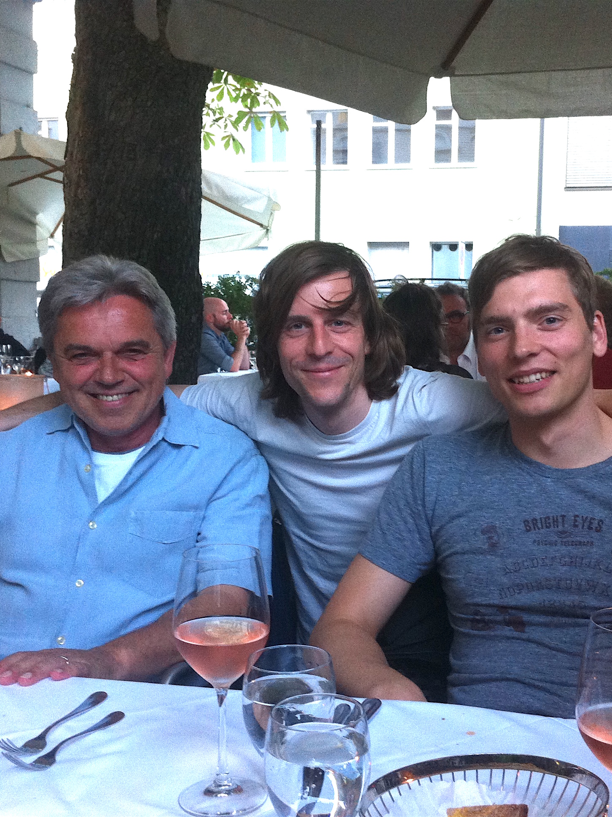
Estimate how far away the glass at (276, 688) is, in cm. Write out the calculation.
Endpoints: (261, 649), (261, 757)
Actual span ≈ 10.3 cm
Span in pixels = 757 - 649 = 108 px
Focal length ≈ 1100 px
Depth = focal length · actual span / span in pixels = 1100 · 10.3 / 108 = 104.9 cm
